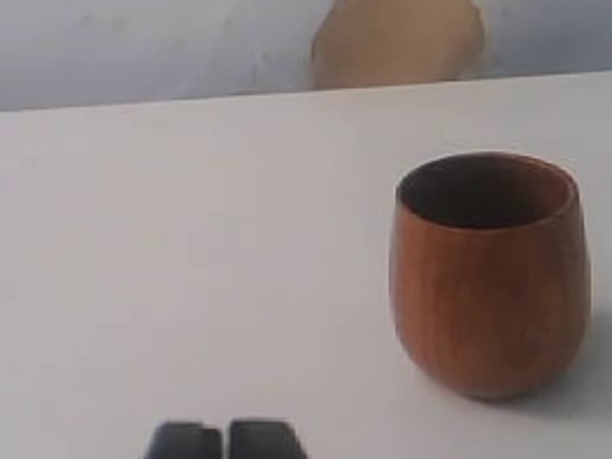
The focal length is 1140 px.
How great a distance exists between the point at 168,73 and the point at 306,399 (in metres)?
0.370

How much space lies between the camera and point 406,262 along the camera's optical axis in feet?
1.400

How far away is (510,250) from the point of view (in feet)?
1.327

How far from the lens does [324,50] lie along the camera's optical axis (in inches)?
30.00

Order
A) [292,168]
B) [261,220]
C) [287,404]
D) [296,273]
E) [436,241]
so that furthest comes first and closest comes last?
[292,168] → [261,220] → [296,273] → [287,404] → [436,241]

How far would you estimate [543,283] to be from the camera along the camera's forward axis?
0.414m

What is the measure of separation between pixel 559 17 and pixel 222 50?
21.9 cm

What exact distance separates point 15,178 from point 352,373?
28.1cm

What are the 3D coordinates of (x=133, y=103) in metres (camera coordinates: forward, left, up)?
(0.776, 0.118, 0.086)

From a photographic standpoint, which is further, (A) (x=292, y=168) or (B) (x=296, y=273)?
(A) (x=292, y=168)

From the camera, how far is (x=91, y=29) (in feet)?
2.461

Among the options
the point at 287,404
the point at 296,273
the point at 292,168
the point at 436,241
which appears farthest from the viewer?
the point at 292,168

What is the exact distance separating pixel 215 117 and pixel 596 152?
0.230 m

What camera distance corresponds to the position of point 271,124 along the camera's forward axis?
0.700m

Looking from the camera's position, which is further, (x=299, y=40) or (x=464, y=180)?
(x=299, y=40)

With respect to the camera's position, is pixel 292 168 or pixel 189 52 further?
pixel 189 52

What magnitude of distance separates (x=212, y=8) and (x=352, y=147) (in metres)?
0.157

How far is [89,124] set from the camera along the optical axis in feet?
2.362

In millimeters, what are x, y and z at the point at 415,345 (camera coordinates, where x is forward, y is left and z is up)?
(441, -41, -44)

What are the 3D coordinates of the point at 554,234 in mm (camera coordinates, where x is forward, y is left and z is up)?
(410, -86, -1)

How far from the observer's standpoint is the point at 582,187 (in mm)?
594

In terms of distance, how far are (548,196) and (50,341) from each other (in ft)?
0.723

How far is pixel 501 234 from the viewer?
0.402m
